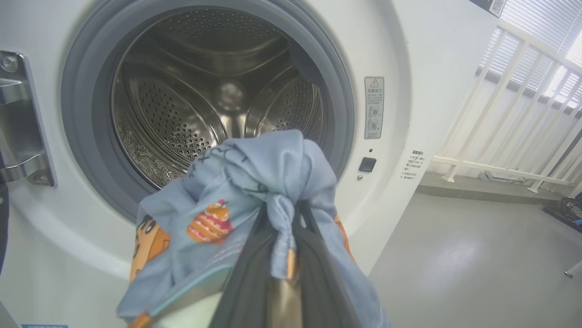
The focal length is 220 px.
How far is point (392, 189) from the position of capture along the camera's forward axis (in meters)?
0.328

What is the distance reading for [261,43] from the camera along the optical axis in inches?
19.33

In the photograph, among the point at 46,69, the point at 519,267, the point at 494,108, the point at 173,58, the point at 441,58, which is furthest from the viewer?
the point at 494,108

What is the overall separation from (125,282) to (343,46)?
0.413 metres

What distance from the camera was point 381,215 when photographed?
0.350 metres

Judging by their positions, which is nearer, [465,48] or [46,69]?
[46,69]

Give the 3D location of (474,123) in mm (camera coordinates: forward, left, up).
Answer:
(1284, -1085, 210)

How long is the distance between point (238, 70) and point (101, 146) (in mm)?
355

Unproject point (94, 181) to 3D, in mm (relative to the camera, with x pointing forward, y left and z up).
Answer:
(240, 217, -25)

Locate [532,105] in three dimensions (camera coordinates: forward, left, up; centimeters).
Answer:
(126.4, -145.3, 32.2)

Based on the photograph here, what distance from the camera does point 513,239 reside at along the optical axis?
105.5cm

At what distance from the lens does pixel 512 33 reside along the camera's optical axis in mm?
1048

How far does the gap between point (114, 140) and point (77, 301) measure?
24.5 cm

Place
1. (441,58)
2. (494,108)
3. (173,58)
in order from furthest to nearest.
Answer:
(494,108)
(173,58)
(441,58)

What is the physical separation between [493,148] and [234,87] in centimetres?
166.5

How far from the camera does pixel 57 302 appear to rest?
29.4cm

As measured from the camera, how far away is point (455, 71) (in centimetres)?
25.9

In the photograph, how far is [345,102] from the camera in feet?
0.868

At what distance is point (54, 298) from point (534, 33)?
6.427 feet

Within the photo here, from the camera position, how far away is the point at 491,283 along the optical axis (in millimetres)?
778

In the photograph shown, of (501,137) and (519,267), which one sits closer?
(519,267)

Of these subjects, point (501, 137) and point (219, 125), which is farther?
point (501, 137)

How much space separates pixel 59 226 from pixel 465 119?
166.7 cm
